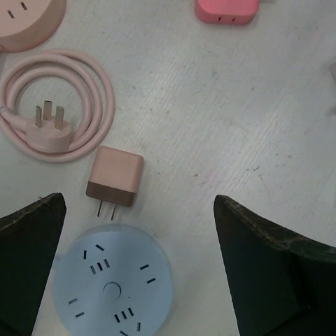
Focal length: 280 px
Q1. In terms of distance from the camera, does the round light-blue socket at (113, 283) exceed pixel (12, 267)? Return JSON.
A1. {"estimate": true}

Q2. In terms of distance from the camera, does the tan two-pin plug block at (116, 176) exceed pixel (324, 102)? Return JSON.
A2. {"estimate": false}

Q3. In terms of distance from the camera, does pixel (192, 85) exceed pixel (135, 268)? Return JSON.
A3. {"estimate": true}

